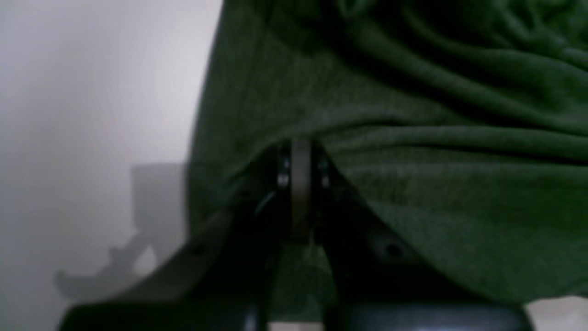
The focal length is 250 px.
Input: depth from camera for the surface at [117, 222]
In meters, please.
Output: 0.135 m
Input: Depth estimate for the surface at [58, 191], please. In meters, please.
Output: 0.131 m
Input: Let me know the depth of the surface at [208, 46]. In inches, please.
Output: 5.1 in
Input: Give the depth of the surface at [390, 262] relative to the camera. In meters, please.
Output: 0.058 m
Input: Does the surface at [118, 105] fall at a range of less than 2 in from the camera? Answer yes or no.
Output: no
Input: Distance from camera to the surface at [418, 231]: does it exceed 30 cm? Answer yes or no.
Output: no
